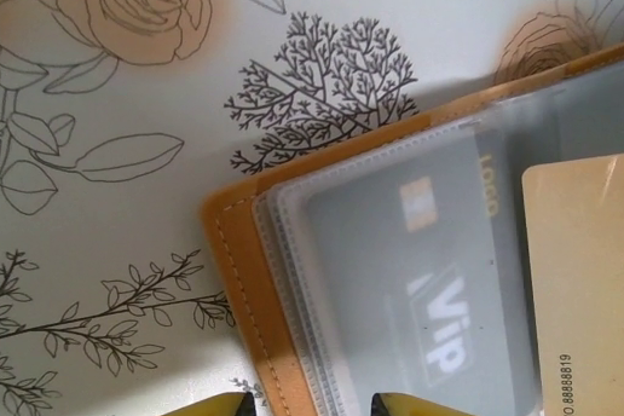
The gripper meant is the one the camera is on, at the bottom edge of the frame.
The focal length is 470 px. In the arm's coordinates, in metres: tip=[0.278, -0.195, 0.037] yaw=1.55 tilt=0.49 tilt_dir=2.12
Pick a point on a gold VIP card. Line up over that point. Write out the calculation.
Gold VIP card: at (604, 301)
Spot straight below the gripper: (282, 376)
Offset right in the image: about 0.080 m
Offset up in the image: about 0.013 m
Image right, in the arm's axes = (cos(yaw), sin(yaw)) = (cos(1.55), sin(1.55)) = (0.021, 1.000)
Image up, in the arm's axes = (-sin(yaw), cos(yaw)) = (-1.000, 0.021)
Move = offset right * image right + offset up * image up = 0.080 * (0.021, 1.000) + 0.013 * (-1.000, 0.021) = (-0.011, 0.080) m
Goal = tip + move = (0.278, -0.195) + (-0.011, 0.080) = (0.267, -0.115) m
Distance to move = sqrt((-0.011)^2 + 0.080^2) = 0.081 m
Lined up before moving (within 0.02 m)? 0.081 >= 0.02, so no
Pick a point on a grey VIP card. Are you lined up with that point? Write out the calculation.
Grey VIP card: at (422, 289)
Spot straight below the gripper: (282, 376)
Offset right in the image: about 0.036 m
Offset up in the image: about 0.017 m
Image right, in the arm's axes = (cos(yaw), sin(yaw)) = (cos(1.55), sin(1.55)) = (0.021, 1.000)
Image up, in the arm's axes = (-sin(yaw), cos(yaw)) = (-1.000, 0.021)
Move = offset right * image right + offset up * image up = 0.036 * (0.021, 1.000) + 0.017 * (-1.000, 0.021) = (-0.016, 0.036) m
Goal = tip + move = (0.278, -0.195) + (-0.016, 0.036) = (0.262, -0.159) m
Distance to move = sqrt((-0.016)^2 + 0.036^2) = 0.039 m
Lined up (within 0.02 m)? 0.039 >= 0.02, so no
